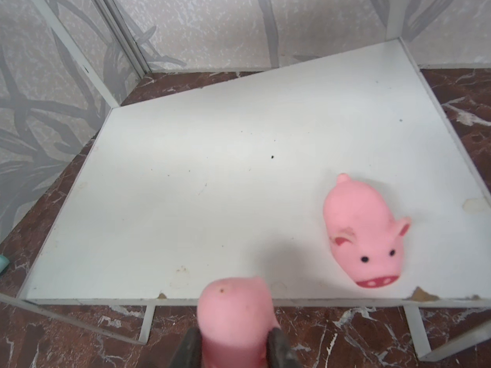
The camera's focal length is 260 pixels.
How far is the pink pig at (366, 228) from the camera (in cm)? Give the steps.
True span ≈ 3.3 cm
Edge pixels: (338, 263), (386, 205)
Span in the image = sqrt((386 - 338)^2 + (263 - 205)^2) = 75 px
Distance from the camera = focal length * true span / span in the image = 260 * 3.3 / 75 = 11.4 cm
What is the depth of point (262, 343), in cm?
8.9
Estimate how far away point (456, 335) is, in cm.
23.1
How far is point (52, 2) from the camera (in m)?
0.552
